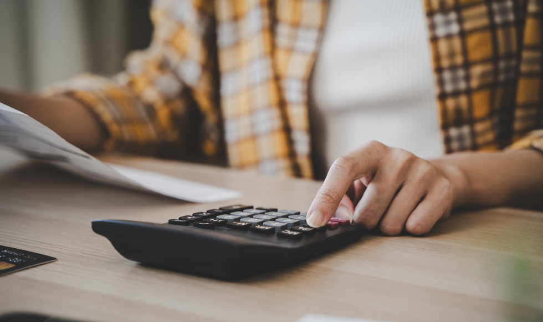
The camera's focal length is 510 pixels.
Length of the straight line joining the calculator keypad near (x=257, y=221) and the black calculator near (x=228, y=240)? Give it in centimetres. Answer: I get 6.4 centimeters.
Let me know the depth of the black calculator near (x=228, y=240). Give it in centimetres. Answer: Approximately 30.3 centimeters.
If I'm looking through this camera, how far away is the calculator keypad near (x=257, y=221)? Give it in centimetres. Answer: The calculator keypad near (x=257, y=221) sits about 36.5 centimeters away.
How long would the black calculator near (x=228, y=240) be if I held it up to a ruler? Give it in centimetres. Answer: I make the black calculator near (x=228, y=240) about 17.3 centimeters.
